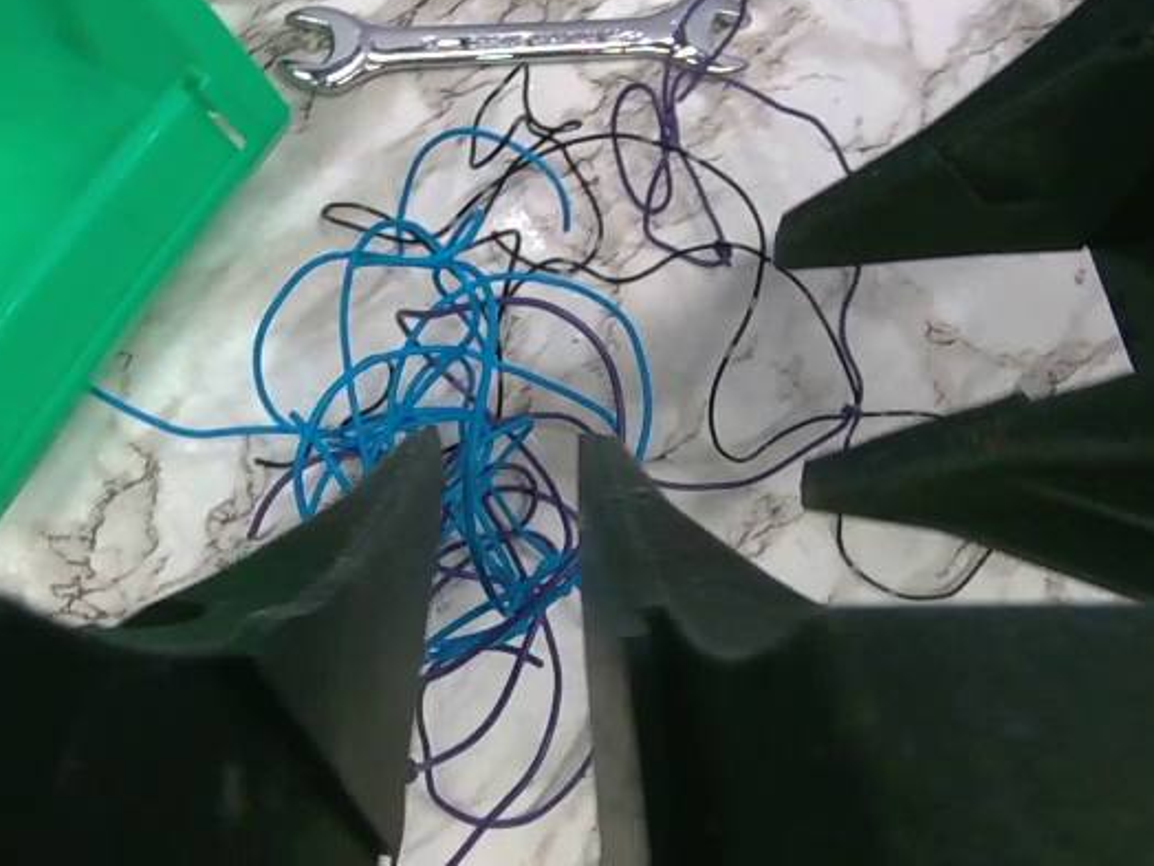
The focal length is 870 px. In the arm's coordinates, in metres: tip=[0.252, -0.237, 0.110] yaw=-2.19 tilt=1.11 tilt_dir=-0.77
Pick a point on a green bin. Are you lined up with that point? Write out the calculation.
Green bin: at (53, 111)
Going straight down, the gripper lands at: (432, 484)
Gap right in the image ≈ -0.101 m
Gap up in the image ≈ 0.094 m
Image right, in the arm's axes = (cos(yaw), sin(yaw)) = (cos(-2.19), sin(-2.19)) = (-0.580, -0.814)
Image up, in the arm's axes = (-sin(yaw), cos(yaw)) = (0.814, -0.580)
Move = gap right * image right + gap up * image up = -0.101 * (-0.580, -0.814) + 0.094 * (0.814, -0.580) = (0.135, 0.028) m
Goal = tip + move = (0.252, -0.237) + (0.135, 0.028) = (0.387, -0.209) m
Distance to move = sqrt(0.135^2 + 0.028^2) = 0.138 m
Lined up (within 0.02 m)? 0.138 >= 0.02, so no
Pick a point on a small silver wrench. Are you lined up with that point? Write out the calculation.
Small silver wrench: at (686, 34)
Going straight down, the gripper lands at: (432, 484)
Gap right in the image ≈ 0.077 m
Gap up in the image ≈ 0.145 m
Image right, in the arm's axes = (cos(yaw), sin(yaw)) = (cos(-2.19), sin(-2.19)) = (-0.580, -0.814)
Image up, in the arm's axes = (-sin(yaw), cos(yaw)) = (0.814, -0.580)
Move = gap right * image right + gap up * image up = 0.077 * (-0.580, -0.814) + 0.145 * (0.814, -0.580) = (0.073, -0.147) m
Goal = tip + move = (0.252, -0.237) + (0.073, -0.147) = (0.325, -0.384) m
Distance to move = sqrt(0.073^2 + (-0.147)^2) = 0.164 m
Lined up (within 0.02 m)? 0.164 >= 0.02, so no
